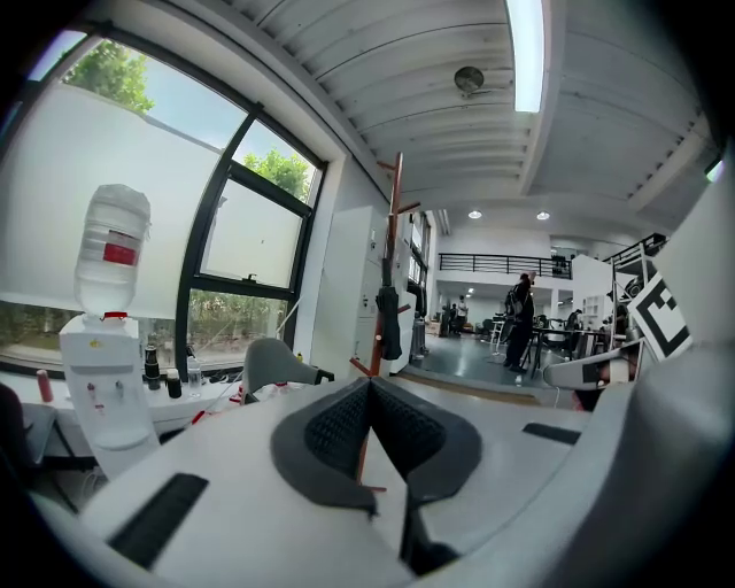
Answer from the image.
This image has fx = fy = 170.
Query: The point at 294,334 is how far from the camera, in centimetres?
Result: It's about 154.4 cm away.
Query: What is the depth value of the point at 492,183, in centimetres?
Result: The point at 492,183 sits about 179.2 cm away.
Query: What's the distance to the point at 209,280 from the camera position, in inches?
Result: That's 36.8 in.
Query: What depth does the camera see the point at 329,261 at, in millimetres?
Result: Approximately 1444 mm.
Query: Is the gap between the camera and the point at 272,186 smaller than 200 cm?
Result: yes
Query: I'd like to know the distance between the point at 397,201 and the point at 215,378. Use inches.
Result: 60.8 in
